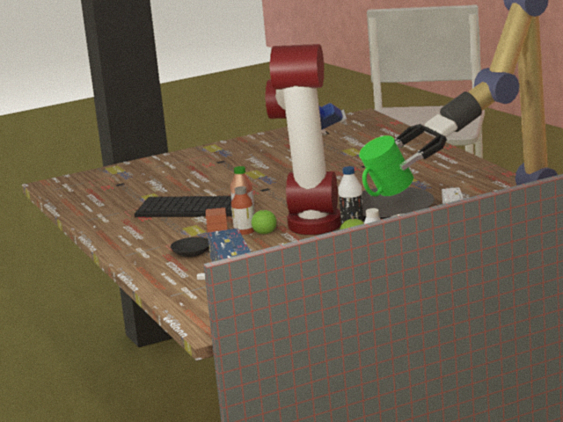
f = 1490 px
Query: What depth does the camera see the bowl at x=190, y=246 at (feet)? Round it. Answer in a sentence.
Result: The depth is 12 feet.
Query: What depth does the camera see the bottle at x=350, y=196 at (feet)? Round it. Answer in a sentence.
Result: The depth is 12 feet.
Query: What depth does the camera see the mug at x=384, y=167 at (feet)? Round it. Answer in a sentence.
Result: The depth is 11 feet.
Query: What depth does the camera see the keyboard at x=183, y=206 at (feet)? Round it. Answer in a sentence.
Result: The depth is 13 feet.
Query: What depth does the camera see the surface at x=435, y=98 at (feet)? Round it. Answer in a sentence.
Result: The depth is 25 feet.
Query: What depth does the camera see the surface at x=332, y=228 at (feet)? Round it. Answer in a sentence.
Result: The depth is 12 feet.
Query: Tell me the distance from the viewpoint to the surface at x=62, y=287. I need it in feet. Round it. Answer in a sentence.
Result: It's roughly 18 feet from the lens.
